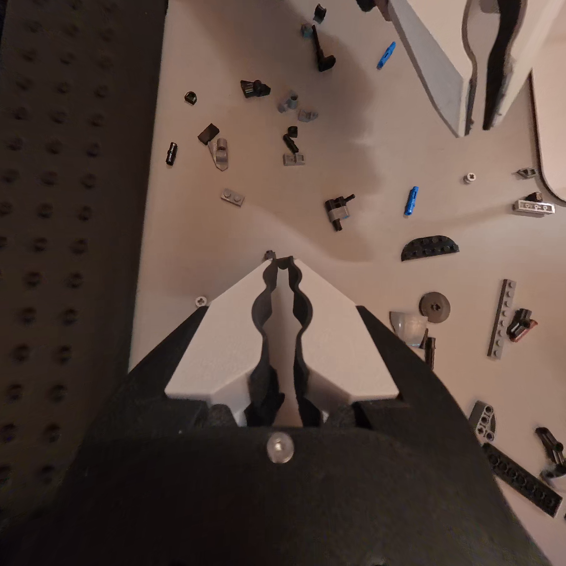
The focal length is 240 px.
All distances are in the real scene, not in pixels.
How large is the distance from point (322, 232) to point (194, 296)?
4.26 inches

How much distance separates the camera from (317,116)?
0.20 metres

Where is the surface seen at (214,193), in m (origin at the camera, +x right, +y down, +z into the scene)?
(-0.052, -0.069, 0.182)

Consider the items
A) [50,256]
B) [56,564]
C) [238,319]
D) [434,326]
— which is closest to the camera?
[56,564]

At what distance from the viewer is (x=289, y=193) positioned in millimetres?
187

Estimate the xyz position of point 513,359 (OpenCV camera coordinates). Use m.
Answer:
(0.181, 0.060, 0.186)

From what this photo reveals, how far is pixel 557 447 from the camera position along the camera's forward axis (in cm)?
17.3

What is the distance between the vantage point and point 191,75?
0.19 meters

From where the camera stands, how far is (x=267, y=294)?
0.337ft

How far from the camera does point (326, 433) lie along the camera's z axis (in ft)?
0.17

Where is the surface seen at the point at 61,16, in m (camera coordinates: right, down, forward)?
(-0.153, -0.183, 0.164)

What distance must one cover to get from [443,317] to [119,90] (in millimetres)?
286

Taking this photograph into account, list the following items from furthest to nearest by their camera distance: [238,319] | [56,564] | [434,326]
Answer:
[434,326] > [238,319] > [56,564]

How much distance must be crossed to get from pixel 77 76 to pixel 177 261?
13.9 centimetres

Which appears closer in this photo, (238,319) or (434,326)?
(238,319)

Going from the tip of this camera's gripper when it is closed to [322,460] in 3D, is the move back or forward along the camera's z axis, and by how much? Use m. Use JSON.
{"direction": "back", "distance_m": 0.105}

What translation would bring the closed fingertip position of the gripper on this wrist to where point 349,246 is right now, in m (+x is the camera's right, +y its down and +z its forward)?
(0.052, -0.014, 0.034)

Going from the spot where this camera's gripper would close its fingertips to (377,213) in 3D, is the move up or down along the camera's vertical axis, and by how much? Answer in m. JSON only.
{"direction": "up", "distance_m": 0.041}

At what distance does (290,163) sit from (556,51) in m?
0.28

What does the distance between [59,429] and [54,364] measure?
0.04 m

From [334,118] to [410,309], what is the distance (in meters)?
0.17

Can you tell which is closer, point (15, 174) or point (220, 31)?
point (15, 174)

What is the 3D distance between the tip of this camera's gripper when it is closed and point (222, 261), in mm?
51

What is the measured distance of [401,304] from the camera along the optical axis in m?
0.18

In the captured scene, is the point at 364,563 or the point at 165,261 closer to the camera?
the point at 364,563

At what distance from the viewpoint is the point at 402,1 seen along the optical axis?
0.300ft

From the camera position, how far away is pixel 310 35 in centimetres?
20.4
